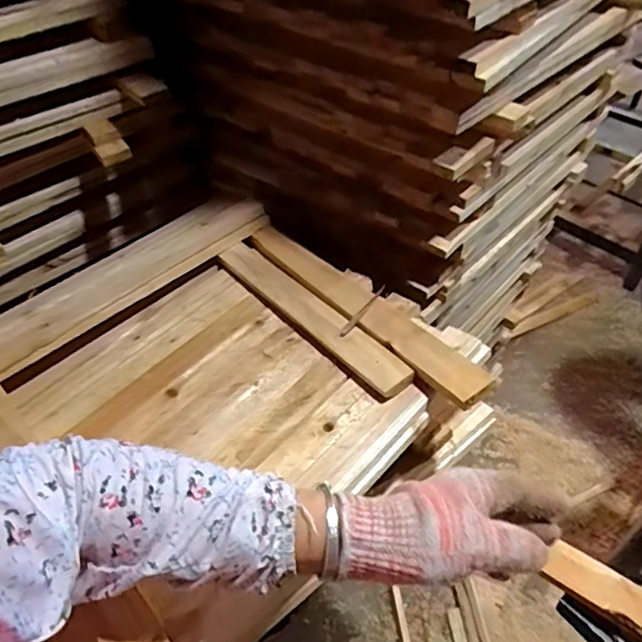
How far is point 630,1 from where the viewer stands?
0.759m

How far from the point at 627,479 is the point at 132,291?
4.435 feet

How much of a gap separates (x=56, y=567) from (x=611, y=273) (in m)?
2.032

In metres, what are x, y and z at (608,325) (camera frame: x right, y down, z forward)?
(0.912, 0.015, 1.782)

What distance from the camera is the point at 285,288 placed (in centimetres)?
70.3

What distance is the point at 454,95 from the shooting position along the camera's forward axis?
56.9 cm

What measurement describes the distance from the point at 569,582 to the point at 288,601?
0.893 feet

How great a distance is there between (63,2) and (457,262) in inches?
22.26

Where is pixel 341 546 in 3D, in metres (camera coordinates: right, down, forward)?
(0.013, 0.142, 0.353)

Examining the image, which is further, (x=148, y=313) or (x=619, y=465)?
(x=619, y=465)

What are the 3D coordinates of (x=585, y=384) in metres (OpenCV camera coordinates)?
(0.786, 0.189, 1.667)

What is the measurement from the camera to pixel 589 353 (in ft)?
5.694

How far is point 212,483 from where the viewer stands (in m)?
0.362

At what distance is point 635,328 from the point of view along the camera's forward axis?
5.798 feet

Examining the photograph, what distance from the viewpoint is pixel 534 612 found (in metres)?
1.253

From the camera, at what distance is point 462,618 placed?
4.097 feet

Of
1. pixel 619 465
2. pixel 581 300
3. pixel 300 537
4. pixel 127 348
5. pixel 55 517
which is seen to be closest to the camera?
pixel 55 517

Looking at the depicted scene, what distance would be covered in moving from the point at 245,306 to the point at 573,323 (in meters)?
1.429

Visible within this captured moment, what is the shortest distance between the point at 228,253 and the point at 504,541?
53.2 cm

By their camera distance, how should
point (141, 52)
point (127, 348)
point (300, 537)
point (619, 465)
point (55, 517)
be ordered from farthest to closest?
point (619, 465) → point (141, 52) → point (127, 348) → point (300, 537) → point (55, 517)

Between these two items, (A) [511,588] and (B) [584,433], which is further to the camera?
(B) [584,433]

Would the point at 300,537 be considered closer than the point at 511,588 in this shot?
Yes

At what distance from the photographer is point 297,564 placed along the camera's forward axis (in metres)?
0.363
